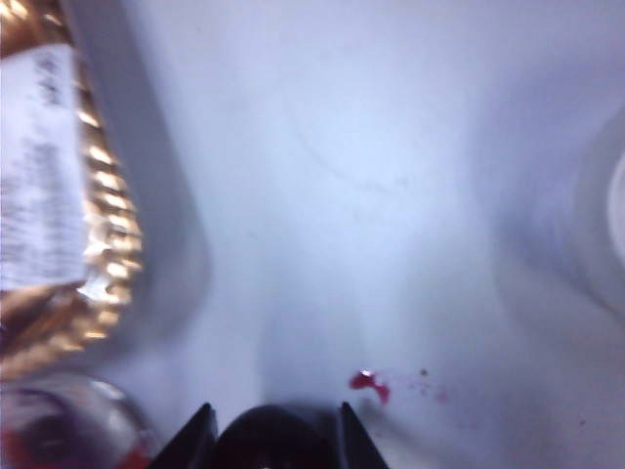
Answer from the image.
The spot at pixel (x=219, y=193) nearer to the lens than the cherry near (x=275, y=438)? No.
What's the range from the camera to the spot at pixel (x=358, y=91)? 111 mm.
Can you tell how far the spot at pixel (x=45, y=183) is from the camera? 115 mm.
